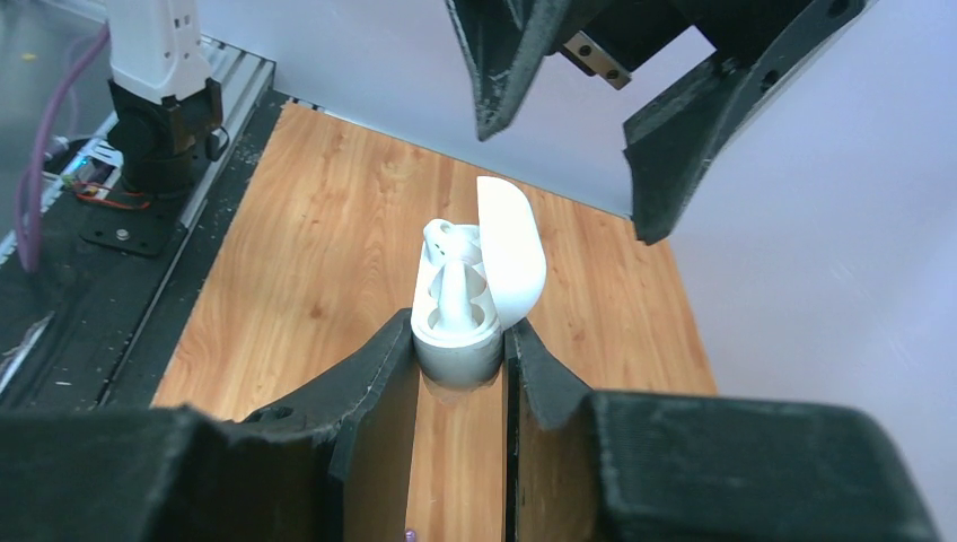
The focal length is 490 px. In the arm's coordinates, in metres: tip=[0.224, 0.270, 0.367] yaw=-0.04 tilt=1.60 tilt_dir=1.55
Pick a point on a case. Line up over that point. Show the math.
Case: pixel (457, 339)
Going straight down, the gripper lands at: (454, 326)
Offset right in the picture ≈ -0.009 m
Offset up in the picture ≈ -0.022 m
Picture right, in the arm's axes = (cos(yaw), sin(yaw)) = (cos(-0.04), sin(-0.04)) = (0.999, -0.040)
Picture up, in the arm's axes = (-sin(yaw), cos(yaw)) = (0.040, 0.999)
Move = offset right × picture right + offset up × picture up = -0.009 × (0.999, -0.040) + (-0.022) × (0.040, 0.999) = (-0.010, -0.022) m
New position = tip + move = (0.224, 0.270) + (-0.010, -0.022) = (0.214, 0.248) m
Distance to move = √((-0.010)² + (-0.022)²) = 0.024 m
Lined up before the move (within 0.02 m)? 0.024 ≥ 0.02, so no
